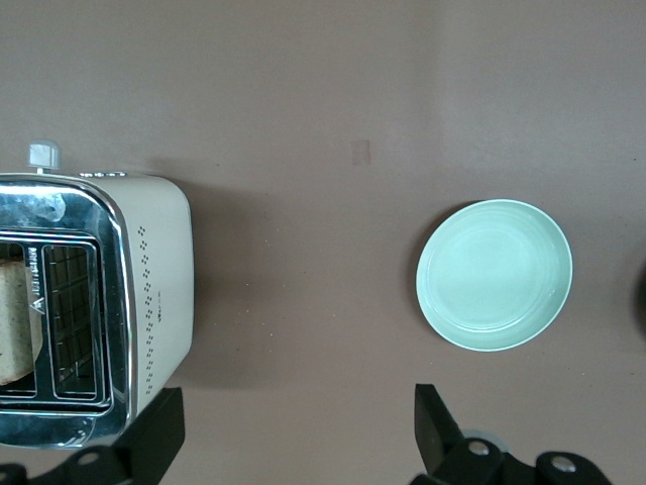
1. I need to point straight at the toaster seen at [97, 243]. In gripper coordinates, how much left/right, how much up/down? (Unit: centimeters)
Shift 17.7 centimeters to the left and 5.2 centimeters up.
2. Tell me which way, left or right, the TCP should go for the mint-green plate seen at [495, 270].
Right.
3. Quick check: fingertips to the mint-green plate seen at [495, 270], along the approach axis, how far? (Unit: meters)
About 0.345 meters, forward only.
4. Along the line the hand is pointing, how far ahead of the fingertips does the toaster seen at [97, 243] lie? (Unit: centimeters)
Roughly 15.8 centimeters ahead of the tips.
